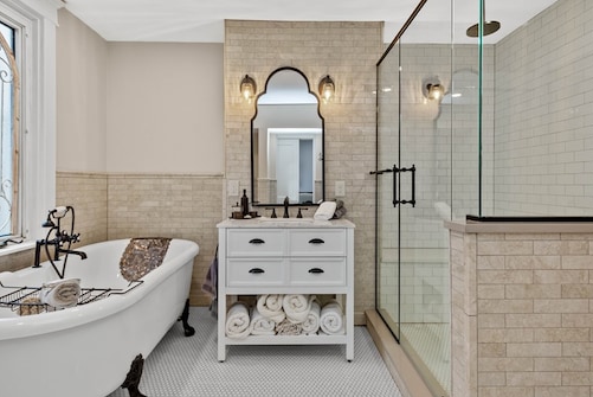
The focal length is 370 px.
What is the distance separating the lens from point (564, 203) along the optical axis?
1.48 meters

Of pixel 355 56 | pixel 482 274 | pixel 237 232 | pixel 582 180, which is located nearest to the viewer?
pixel 482 274

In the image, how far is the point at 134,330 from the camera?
6.22 feet

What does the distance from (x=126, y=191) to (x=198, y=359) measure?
173 cm

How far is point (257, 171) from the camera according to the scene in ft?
10.1

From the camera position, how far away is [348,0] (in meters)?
2.66

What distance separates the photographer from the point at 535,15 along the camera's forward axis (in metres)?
1.82

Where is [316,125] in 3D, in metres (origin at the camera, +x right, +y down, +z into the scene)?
(0.17, -0.61, 3.07)

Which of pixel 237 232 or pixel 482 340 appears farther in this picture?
pixel 237 232

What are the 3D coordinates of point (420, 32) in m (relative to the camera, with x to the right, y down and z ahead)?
(0.71, -0.95, 2.13)

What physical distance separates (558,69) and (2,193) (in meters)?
3.22

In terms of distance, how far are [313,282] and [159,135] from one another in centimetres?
204

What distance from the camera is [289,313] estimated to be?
247cm

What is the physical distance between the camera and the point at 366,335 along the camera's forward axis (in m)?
2.85

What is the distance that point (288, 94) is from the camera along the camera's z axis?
307 cm

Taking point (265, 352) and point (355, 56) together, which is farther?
point (355, 56)

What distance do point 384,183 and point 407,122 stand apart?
0.64 metres

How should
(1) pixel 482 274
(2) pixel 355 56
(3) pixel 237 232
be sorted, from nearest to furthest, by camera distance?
(1) pixel 482 274 < (3) pixel 237 232 < (2) pixel 355 56

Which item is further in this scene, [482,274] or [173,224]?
[173,224]

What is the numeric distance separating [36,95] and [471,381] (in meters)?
3.02

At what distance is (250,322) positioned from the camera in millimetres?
2487

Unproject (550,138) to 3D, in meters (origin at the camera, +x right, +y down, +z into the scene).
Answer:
(1.21, -0.29, 1.77)

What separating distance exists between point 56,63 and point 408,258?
9.34 ft
